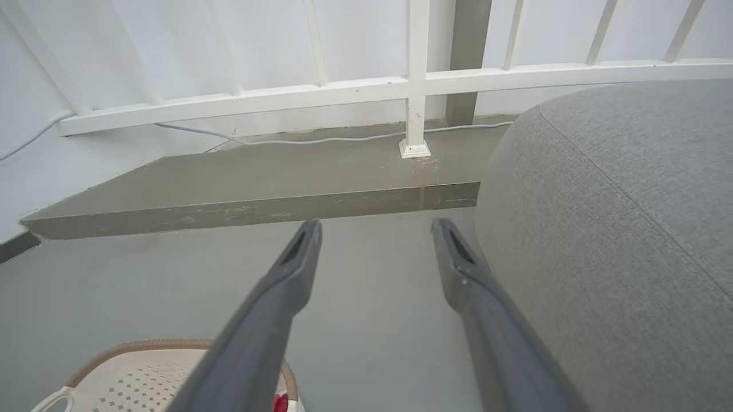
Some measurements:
Distance from camera: which is greater, the spot at pixel (x=322, y=196) or the spot at pixel (x=350, y=284)?
The spot at pixel (x=322, y=196)
Distance from camera: which is greater, the spot at pixel (x=417, y=47) or the spot at pixel (x=582, y=161)?
The spot at pixel (x=417, y=47)
Distance from camera: which is greater, the spot at pixel (x=554, y=311) or the spot at pixel (x=74, y=316)?
The spot at pixel (x=74, y=316)
Q: distance between the spot at pixel (x=554, y=311) and the spot at pixel (x=175, y=47)? In cm, please.
100.2cm
distance from the spot at pixel (x=582, y=161) to the spot at pixel (x=417, y=47)? In cm, please.
42.9cm
the camera and the spot at pixel (x=175, y=47) more than 200cm apart? Reply YES or NO.
NO
